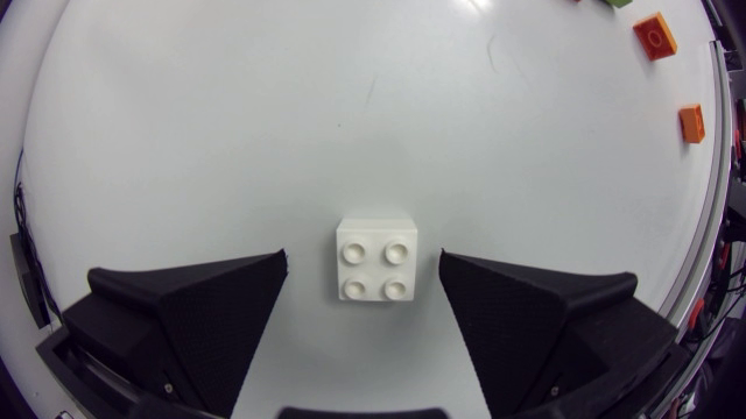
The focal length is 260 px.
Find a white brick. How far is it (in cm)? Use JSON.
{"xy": [375, 258], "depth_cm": 10.2}
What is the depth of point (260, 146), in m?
0.118
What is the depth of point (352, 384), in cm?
13.3
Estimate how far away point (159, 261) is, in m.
0.133
